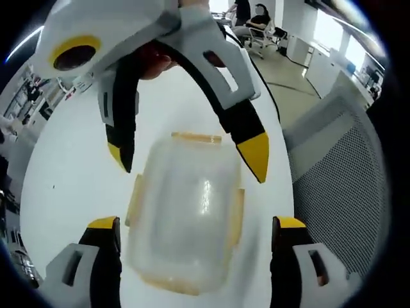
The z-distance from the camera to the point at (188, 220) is 18.7 cm.
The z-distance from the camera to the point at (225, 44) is 5.6 cm.
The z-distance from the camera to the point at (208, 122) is 27.2 cm.
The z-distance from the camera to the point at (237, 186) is 20.7 cm.
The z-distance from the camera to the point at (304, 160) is 21.1 cm.
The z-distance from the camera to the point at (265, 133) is 8.3 cm.
